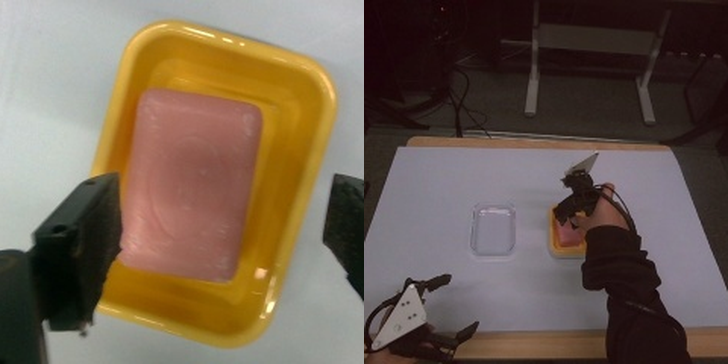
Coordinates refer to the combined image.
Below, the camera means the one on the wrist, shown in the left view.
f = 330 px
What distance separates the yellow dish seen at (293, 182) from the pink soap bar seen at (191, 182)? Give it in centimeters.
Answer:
about 4.5 centimeters
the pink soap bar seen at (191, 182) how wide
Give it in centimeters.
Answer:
about 5.1 centimeters
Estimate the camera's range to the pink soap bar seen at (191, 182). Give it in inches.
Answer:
about 5.3 inches
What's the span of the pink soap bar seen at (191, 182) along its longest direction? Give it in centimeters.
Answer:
about 7.4 centimeters
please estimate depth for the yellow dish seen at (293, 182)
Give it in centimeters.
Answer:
about 14.3 centimeters
